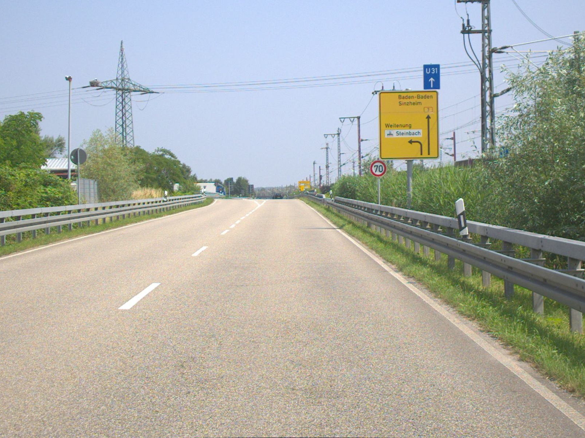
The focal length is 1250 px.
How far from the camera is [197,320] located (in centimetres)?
1361

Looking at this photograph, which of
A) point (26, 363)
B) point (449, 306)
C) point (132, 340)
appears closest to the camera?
point (26, 363)

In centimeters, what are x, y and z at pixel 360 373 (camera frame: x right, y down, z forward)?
(54, 121, 990)

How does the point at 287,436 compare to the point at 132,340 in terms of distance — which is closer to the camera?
the point at 287,436

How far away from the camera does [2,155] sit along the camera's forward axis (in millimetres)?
38942

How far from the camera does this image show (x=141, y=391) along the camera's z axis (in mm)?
9047

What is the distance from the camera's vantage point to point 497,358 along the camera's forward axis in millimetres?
10735

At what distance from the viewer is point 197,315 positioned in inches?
554

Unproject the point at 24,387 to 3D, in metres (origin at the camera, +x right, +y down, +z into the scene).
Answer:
(-1.99, 1.24, 9.30)

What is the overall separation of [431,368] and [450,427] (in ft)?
7.90

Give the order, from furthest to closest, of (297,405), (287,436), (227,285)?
(227,285) > (297,405) > (287,436)

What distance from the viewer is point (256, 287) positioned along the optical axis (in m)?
17.5

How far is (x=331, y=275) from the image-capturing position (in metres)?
20.0

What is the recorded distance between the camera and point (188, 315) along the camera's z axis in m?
14.0

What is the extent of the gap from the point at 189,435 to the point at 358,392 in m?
1.88

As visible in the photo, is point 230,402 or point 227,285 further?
point 227,285

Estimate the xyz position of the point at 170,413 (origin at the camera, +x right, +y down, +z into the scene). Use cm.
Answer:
(-80, 128, 827)

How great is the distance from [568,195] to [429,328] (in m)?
10.00

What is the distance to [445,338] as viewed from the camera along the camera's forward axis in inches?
475

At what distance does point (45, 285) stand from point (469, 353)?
8472 mm

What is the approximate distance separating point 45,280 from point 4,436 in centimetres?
1161

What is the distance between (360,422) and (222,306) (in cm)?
730

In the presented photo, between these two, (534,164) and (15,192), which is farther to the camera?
(15,192)
